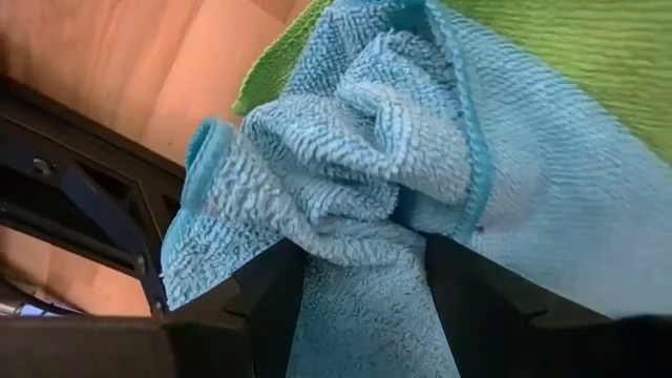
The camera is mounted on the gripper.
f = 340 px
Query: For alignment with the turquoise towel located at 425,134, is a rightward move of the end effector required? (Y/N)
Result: Y
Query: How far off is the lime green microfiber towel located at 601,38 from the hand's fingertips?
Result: 8.7 cm
